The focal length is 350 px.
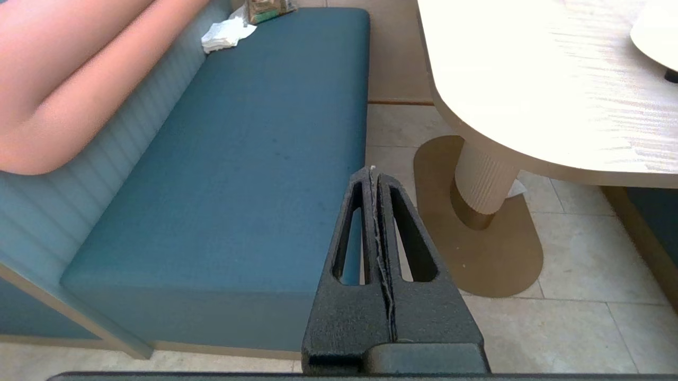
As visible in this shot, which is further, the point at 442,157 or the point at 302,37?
the point at 442,157

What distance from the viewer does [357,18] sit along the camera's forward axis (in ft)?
4.19

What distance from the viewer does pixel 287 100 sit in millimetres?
922

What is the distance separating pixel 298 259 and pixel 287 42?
83.8 cm

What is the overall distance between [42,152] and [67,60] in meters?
0.16

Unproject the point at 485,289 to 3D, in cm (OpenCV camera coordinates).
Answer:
(46.2, 30.5, 109.4)

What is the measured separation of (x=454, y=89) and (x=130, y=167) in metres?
0.70

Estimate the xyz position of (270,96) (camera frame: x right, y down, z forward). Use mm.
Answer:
(-192, -266, 938)

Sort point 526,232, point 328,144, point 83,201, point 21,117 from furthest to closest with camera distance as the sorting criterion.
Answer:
point 526,232
point 328,144
point 83,201
point 21,117

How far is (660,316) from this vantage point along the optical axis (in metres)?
1.04

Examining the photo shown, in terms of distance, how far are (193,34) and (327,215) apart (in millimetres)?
788

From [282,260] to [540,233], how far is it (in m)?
1.04

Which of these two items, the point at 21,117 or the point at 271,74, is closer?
the point at 21,117

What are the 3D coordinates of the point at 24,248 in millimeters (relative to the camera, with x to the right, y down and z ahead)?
(-496, 86, 533)

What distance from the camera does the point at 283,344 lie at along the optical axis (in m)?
0.78

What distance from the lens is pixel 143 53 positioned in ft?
2.29

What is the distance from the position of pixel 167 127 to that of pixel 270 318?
1.813 feet

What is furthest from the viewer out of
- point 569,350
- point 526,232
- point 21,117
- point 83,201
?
point 526,232

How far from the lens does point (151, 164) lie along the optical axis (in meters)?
0.78

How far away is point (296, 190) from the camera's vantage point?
707 millimetres

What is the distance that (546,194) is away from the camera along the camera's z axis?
4.438ft

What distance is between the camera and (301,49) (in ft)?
3.65

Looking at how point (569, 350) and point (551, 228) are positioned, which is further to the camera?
point (551, 228)
